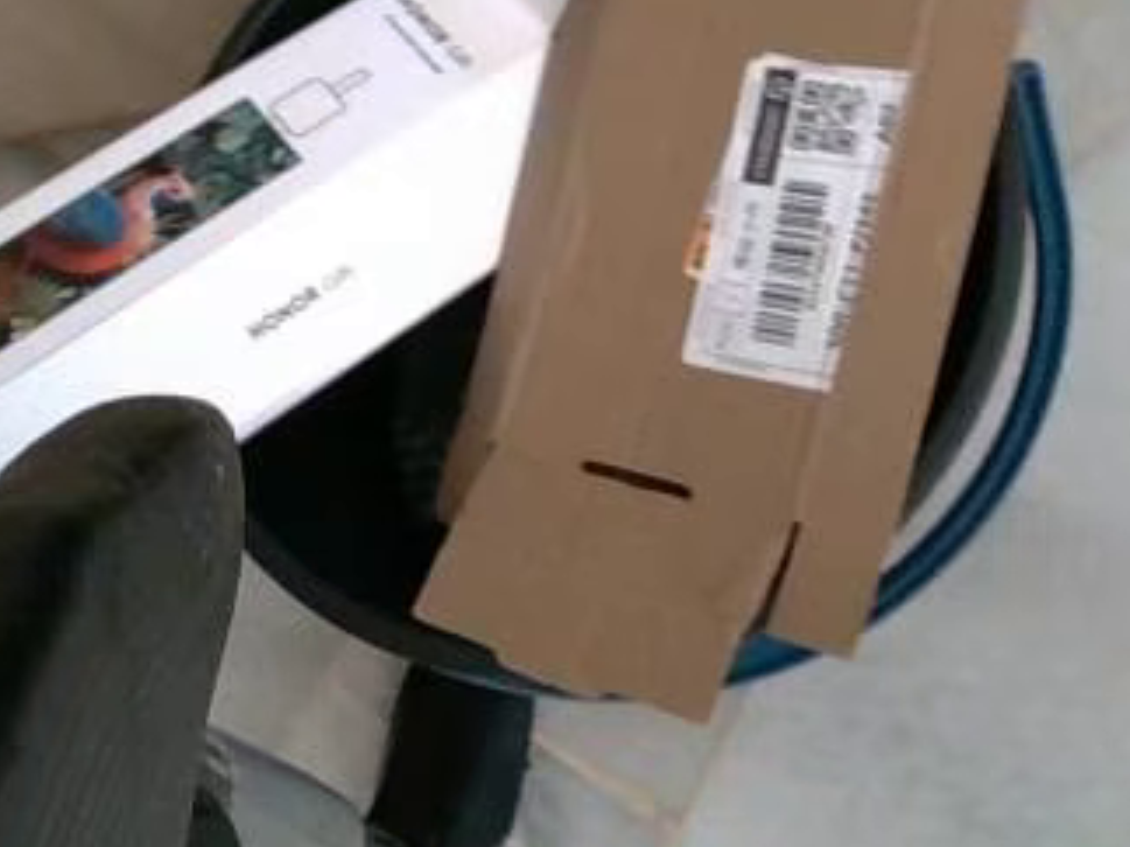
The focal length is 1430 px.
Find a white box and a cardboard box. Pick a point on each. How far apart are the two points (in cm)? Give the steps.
White box: at (376, 127), depth ≈ 50.0 cm
Cardboard box: at (701, 386), depth ≈ 39.9 cm
Difference across the image ≈ 13.5 cm
Depth difference = 50.0 - 39.9 = 10.1 cm
Total distance = √(difference across the image² + depth difference²) = √(13.5² + 10.1²) = 16.9 cm
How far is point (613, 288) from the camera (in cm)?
41.3
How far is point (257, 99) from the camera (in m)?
0.506
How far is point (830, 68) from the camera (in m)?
0.401
